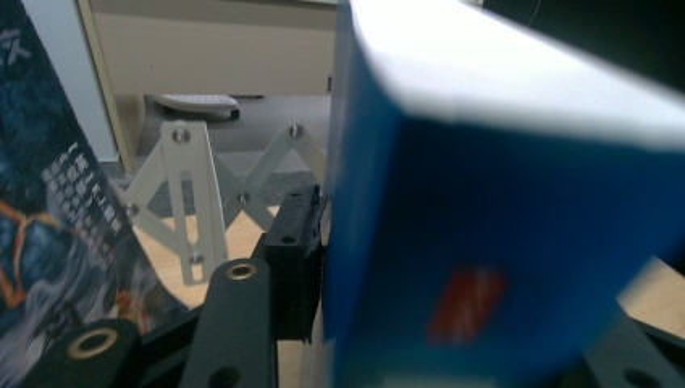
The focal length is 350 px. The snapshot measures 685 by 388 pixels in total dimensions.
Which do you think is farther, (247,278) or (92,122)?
(92,122)

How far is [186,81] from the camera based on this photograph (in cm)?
128.5

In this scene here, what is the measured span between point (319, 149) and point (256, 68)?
1231mm

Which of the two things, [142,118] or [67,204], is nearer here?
[67,204]

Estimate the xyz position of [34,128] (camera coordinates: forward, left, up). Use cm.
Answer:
(14.7, 13.1, 2.8)

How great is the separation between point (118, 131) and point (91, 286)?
1.357 metres

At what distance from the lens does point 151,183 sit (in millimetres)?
212

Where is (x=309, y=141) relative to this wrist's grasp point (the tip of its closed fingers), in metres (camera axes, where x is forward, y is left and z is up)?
(0.119, 0.032, 0.042)

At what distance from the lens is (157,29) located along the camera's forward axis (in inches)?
45.28

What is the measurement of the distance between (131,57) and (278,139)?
4.070 ft

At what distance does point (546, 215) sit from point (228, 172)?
207 millimetres

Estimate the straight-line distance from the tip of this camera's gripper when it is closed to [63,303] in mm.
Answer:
146

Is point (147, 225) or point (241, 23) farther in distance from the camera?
point (241, 23)

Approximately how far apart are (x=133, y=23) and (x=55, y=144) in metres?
1.220

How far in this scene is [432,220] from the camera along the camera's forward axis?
4.7 centimetres

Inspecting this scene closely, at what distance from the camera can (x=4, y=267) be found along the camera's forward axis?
0.127 metres

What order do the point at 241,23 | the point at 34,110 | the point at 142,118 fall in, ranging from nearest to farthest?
the point at 34,110 → the point at 241,23 → the point at 142,118

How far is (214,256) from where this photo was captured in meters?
0.244

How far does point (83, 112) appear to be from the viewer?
1216mm

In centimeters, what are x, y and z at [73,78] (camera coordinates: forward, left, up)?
(114.2, 88.7, 38.0)

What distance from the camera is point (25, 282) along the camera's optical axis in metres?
0.136

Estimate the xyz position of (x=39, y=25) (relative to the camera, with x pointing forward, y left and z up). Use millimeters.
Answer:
(1030, 897, 500)

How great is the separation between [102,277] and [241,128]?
1.751 m

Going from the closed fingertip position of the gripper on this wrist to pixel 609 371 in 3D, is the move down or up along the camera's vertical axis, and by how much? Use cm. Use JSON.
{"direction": "down", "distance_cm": 1.9}

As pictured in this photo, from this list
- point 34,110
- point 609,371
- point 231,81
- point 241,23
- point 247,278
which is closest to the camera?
point 609,371

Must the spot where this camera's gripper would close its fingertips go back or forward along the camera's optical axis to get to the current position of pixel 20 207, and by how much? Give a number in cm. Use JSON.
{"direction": "forward", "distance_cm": 2.3}

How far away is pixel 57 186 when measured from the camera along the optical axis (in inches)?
6.21
